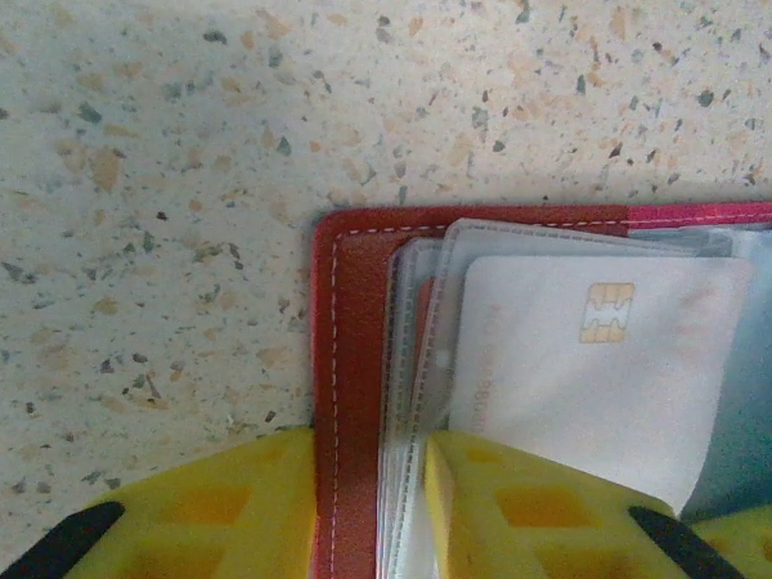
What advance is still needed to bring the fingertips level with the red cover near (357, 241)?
0.6 cm

